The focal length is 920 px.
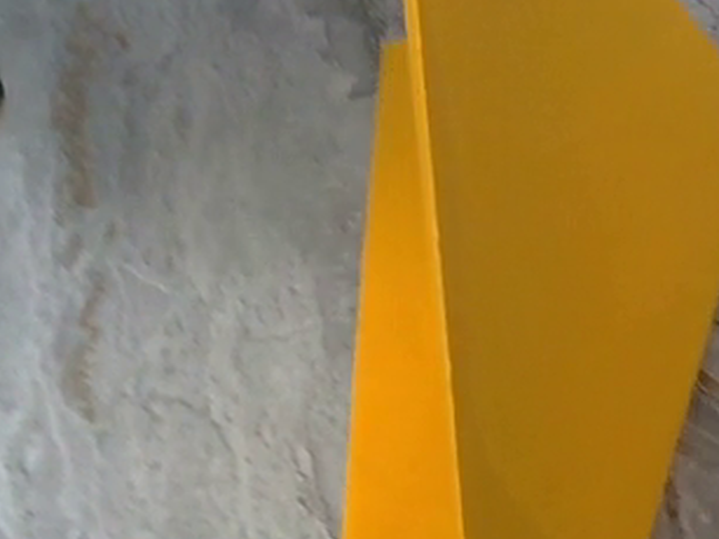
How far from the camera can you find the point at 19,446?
0.194 meters

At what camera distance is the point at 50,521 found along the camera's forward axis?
0.182m

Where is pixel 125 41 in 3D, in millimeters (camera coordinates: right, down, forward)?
(-60, -60, 247)

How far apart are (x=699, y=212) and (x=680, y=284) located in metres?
0.014

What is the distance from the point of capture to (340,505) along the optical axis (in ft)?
0.536

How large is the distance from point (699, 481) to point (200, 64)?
0.510 feet

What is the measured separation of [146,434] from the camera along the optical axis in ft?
0.606

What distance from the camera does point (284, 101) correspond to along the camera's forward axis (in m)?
0.217

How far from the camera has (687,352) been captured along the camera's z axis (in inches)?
5.92

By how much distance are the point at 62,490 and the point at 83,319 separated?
3.8cm

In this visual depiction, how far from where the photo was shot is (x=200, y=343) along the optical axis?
0.191 meters

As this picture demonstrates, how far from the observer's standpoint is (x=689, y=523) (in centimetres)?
14.1

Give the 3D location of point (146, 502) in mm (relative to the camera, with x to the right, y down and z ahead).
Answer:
(-39, 44, 177)

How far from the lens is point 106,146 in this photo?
230mm

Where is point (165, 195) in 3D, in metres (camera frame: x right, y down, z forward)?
(-0.044, -0.017, 0.215)
